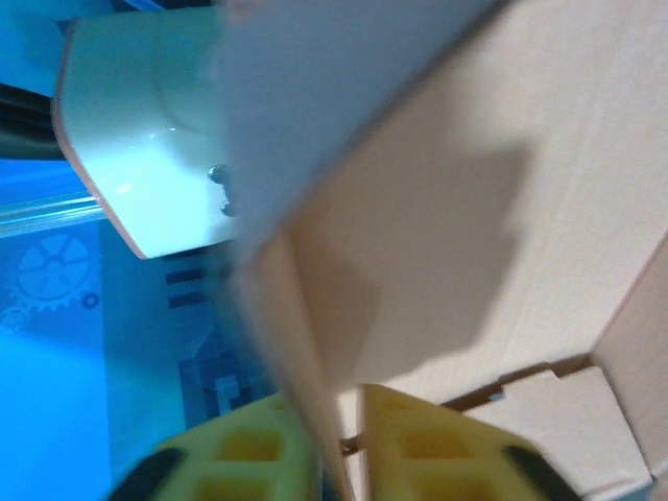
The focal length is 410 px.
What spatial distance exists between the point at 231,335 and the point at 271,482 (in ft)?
2.077

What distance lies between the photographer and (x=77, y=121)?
0.672 feet

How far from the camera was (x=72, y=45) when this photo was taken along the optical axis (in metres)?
0.230

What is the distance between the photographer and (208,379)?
63.3cm

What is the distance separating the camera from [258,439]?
7.2 centimetres

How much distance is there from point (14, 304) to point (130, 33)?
0.620 meters

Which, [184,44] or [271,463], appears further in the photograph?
[184,44]

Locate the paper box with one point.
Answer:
(458, 209)

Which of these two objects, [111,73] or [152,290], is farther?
[152,290]

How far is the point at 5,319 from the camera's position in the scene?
0.648 m

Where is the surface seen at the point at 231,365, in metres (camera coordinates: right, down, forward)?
(-0.165, 0.175, 0.643)

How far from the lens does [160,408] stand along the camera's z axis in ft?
2.009

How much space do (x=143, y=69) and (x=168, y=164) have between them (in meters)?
0.052

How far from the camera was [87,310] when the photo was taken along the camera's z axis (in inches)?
26.05

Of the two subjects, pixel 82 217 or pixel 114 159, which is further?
pixel 82 217

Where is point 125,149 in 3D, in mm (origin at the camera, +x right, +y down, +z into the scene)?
(-111, -55, 214)

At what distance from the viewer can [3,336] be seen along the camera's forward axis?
63.8cm

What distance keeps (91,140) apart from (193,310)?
50.1cm
